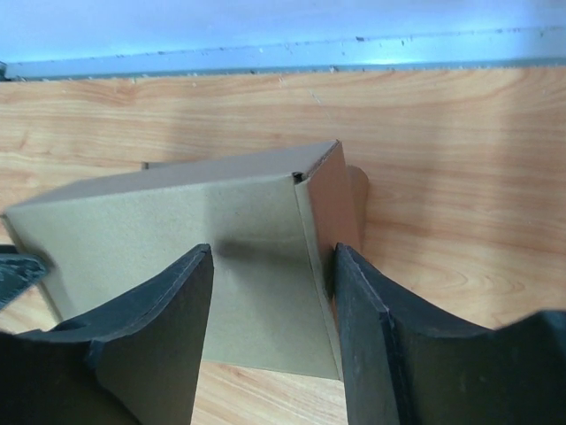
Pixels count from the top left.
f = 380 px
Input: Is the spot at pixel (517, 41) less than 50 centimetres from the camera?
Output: Yes
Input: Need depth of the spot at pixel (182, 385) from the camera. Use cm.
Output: Its depth is about 10.2 centimetres.
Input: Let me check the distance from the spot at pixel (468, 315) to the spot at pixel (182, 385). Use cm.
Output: Roughly 21.5 centimetres.
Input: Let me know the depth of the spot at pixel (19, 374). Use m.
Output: The spot at pixel (19, 374) sits about 0.041 metres away.
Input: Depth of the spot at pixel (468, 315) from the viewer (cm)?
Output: The depth is 25.5 centimetres.
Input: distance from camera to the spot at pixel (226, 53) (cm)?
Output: Its depth is about 37.0 centimetres.
